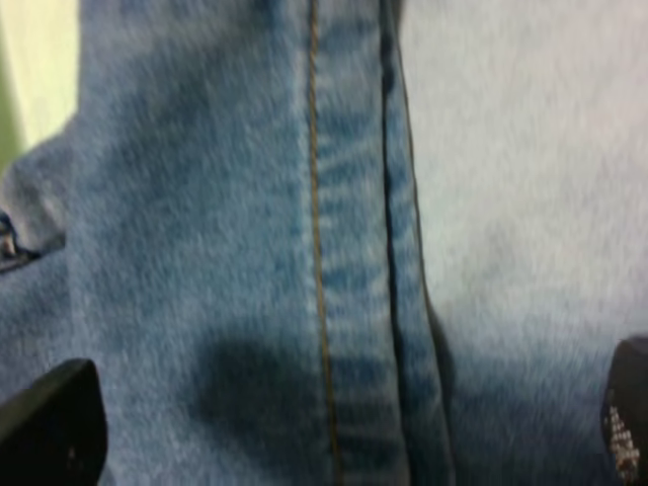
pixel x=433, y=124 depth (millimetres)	138
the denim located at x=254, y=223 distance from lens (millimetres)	145
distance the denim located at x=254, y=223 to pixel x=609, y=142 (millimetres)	77
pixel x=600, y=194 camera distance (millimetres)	124
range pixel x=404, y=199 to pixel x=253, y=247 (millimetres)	37
